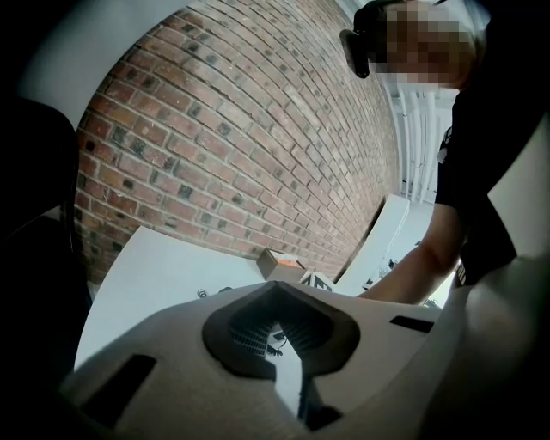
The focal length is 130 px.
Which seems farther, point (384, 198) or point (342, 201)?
point (384, 198)

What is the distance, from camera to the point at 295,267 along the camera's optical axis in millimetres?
558

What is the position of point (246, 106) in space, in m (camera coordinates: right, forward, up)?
(-0.097, 0.358, 0.379)

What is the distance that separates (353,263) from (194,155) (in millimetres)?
1734

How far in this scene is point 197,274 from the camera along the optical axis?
0.333m

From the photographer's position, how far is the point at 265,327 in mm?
80

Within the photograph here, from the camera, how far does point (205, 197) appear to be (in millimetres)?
417

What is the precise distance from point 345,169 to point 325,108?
0.398 meters

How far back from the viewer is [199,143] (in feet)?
1.120

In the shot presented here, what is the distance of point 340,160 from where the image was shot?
0.696 metres

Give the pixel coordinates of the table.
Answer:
[155,266]

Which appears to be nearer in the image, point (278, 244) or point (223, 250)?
point (223, 250)

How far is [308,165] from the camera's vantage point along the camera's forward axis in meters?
0.587

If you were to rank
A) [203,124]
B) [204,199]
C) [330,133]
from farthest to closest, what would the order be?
[330,133], [204,199], [203,124]

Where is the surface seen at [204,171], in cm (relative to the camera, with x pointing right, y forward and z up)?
(-22.9, 38.4, 15.0)

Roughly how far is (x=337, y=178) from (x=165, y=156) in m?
0.839

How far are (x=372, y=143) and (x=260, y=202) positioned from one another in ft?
3.455

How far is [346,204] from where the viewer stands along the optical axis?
0.917 m
